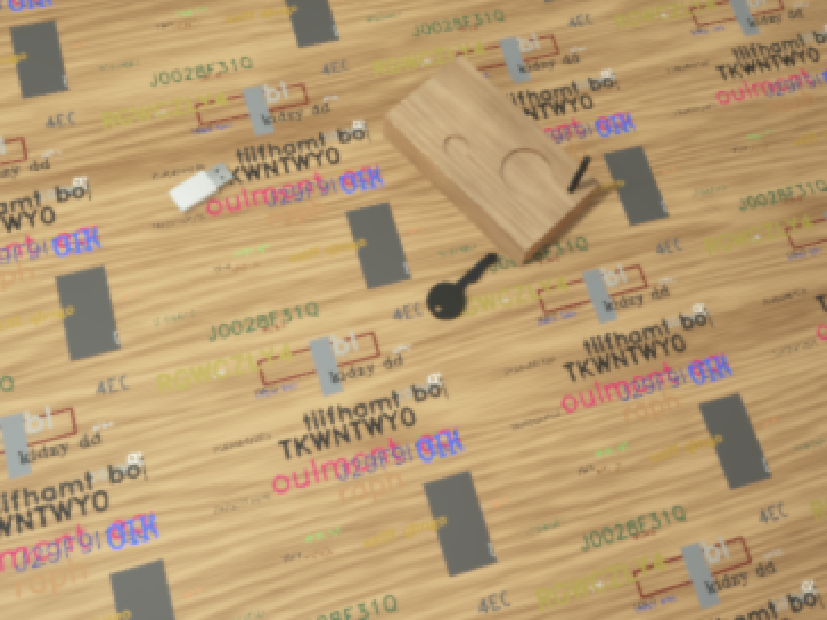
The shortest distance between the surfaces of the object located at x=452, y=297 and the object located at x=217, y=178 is 13.1cm.
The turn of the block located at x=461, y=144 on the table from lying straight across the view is 46°.
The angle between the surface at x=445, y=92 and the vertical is 90°.
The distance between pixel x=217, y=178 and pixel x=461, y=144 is 14.2cm.
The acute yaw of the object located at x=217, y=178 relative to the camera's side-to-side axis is 38°.
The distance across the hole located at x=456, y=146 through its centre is 1.5cm.
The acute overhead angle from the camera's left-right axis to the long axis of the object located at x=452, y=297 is 53°.
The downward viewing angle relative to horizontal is 71°.
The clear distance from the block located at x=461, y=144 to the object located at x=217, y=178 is 9.2cm.
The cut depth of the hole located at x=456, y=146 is 0.4cm.
